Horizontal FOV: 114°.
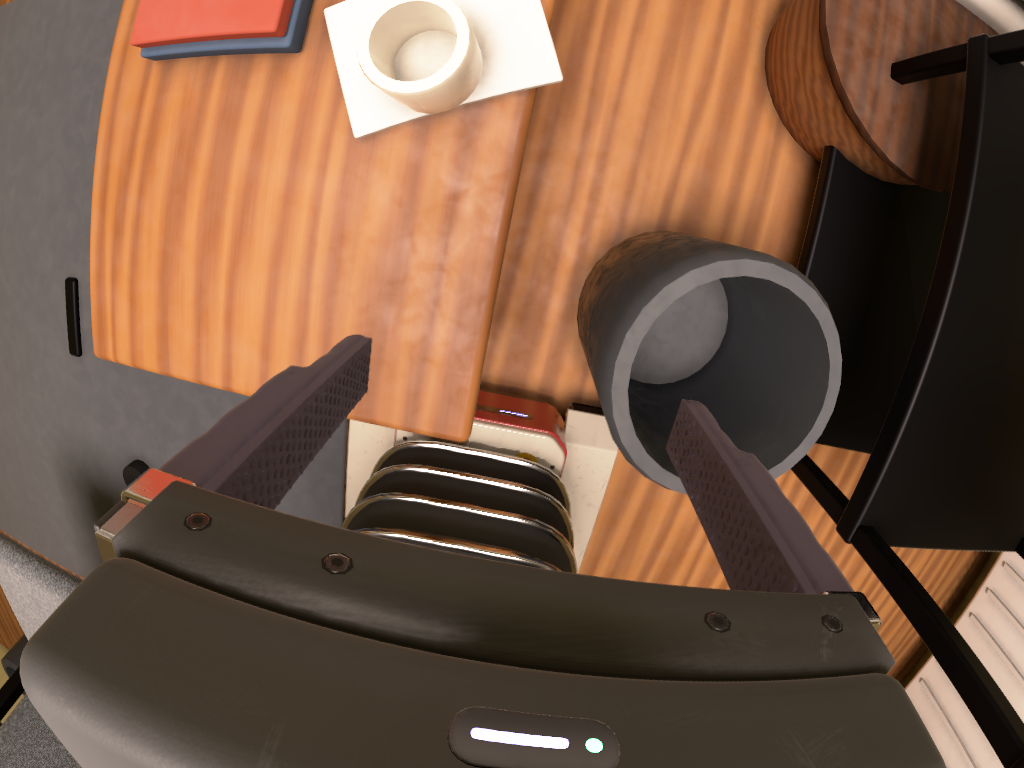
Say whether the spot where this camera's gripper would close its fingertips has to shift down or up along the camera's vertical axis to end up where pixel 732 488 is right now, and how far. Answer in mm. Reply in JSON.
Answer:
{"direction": "down", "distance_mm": 27}

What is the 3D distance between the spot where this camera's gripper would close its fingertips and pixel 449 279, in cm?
34.9

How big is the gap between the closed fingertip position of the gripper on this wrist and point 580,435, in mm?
742

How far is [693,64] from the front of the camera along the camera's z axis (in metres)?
0.819

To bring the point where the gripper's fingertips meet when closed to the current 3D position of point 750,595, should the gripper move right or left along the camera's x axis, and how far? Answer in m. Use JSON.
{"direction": "right", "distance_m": 0.036}

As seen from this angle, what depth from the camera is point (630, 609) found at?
2.80 inches

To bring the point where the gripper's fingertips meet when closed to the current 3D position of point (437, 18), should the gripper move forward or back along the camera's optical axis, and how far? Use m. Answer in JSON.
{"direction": "forward", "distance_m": 0.175}

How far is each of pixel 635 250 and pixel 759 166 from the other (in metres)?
0.381

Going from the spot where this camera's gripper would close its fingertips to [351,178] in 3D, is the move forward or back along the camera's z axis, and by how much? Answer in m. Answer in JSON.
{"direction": "forward", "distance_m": 0.288}

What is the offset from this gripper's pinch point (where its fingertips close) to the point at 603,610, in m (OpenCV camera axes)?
(0.009, 0.029, -0.138)

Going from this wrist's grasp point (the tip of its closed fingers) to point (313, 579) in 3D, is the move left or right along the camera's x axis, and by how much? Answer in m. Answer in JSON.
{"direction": "left", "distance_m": 0.032}

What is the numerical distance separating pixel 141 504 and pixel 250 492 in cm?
3.1

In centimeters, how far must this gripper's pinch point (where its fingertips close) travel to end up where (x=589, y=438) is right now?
74.5

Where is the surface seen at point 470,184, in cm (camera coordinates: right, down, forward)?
(-4.2, -20.3, 49.6)

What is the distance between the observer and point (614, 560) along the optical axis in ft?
3.949

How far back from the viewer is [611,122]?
871 millimetres

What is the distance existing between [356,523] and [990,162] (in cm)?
95.4

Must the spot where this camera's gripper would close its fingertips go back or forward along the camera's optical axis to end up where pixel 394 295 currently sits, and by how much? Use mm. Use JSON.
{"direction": "forward", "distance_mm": 330}

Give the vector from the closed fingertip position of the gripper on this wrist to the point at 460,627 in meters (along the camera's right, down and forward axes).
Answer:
(-0.012, 0.028, -0.146)

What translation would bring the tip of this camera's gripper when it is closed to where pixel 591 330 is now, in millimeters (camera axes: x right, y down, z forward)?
(113, -84, 548)
